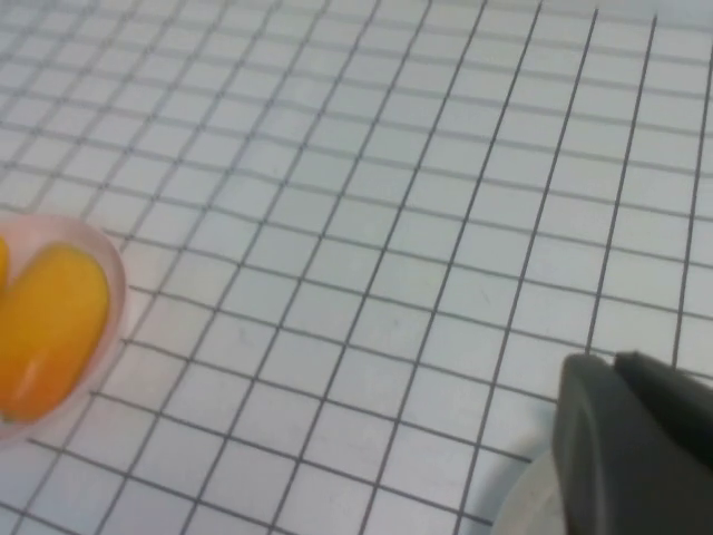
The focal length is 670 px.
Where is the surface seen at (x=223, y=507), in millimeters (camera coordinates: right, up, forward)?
(-74, -128, 385)

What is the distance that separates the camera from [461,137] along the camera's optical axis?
0.539m

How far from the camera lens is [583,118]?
534 millimetres

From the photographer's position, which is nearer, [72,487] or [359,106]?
[72,487]

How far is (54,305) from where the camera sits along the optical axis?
0.416m

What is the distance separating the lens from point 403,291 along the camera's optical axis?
0.459 meters

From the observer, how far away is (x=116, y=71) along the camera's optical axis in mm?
635

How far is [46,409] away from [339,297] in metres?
0.194

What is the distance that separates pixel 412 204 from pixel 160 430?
0.778 feet

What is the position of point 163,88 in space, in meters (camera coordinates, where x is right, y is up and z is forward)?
(-0.172, 0.174, 0.613)

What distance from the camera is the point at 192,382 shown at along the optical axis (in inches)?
17.18

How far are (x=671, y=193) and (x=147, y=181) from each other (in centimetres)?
39.7

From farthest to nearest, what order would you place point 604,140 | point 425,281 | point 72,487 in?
point 604,140 > point 425,281 > point 72,487

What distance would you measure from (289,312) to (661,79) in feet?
1.164

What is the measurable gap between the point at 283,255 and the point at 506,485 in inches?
8.64

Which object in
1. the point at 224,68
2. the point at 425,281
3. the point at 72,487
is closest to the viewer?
the point at 72,487

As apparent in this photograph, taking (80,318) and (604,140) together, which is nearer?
(80,318)

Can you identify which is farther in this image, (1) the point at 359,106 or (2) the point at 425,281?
(1) the point at 359,106

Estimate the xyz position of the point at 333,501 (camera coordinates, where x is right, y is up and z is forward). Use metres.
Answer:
(-0.011, -0.123, 0.380)

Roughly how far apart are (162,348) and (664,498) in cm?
42.0

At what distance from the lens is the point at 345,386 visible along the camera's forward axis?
16.59 inches

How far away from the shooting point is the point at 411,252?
47.8cm

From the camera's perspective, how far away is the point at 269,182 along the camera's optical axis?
20.93 inches
